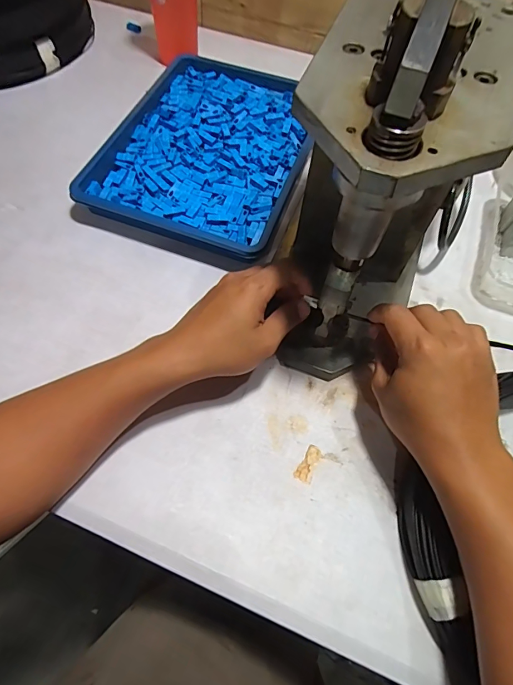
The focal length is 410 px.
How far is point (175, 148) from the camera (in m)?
0.510
